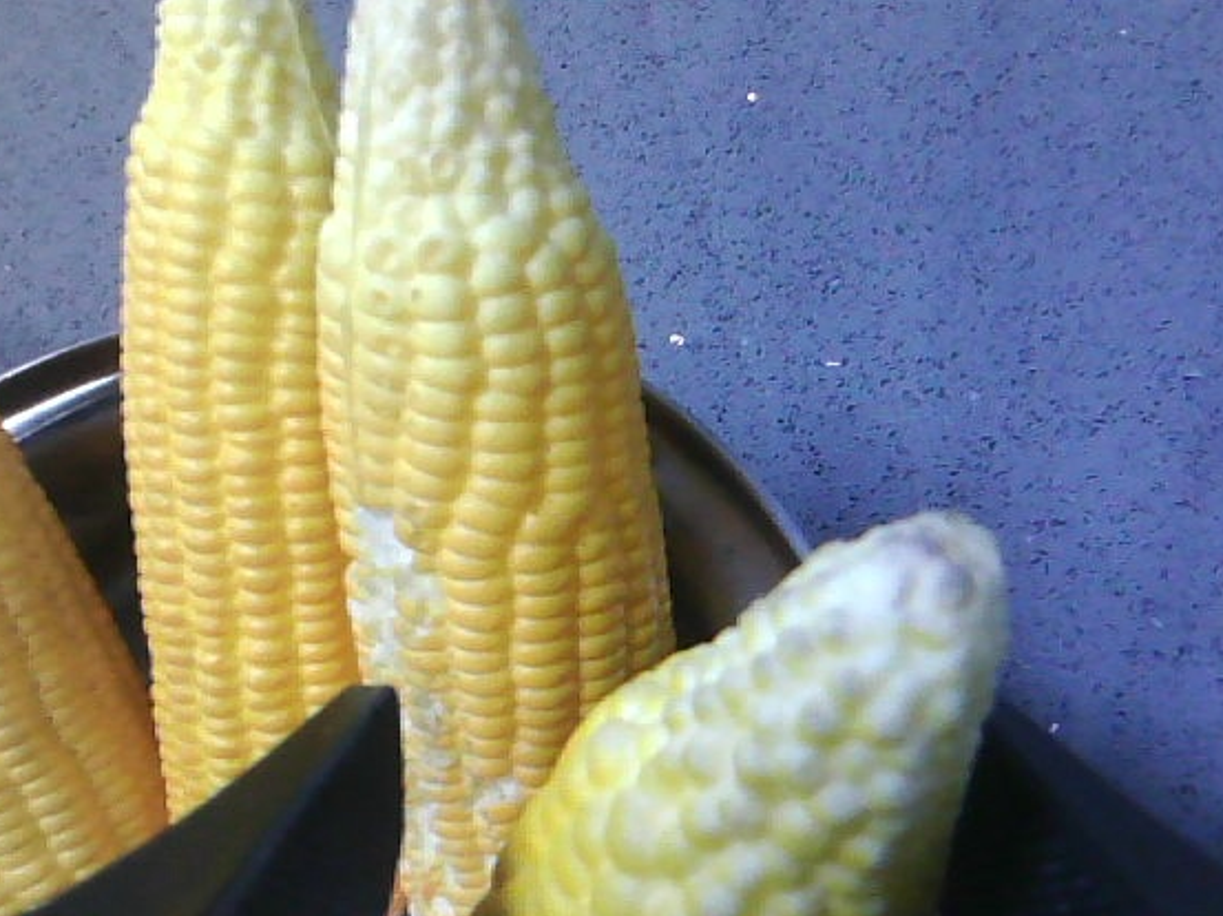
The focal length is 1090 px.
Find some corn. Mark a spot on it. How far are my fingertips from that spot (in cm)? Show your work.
Where the fingertips would meet: pixel (682, 766), depth ≈ 12.0 cm
Corn: pixel (717, 881), depth ≈ 8.9 cm
Forward = object depth − fingertip depth = 8.9 − 12.0 = -3.1 cm
Right of the fingertips ≈ 0.3 cm
Down from the fingertips ≈ 0.1 cm
Total distance = √(forward² + right² + down²) = √((-3.1)² + 0.3² + 0.1²) = 3.1 cm
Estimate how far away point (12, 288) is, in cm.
45.7
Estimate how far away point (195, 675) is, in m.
0.19
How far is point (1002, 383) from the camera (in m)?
0.34
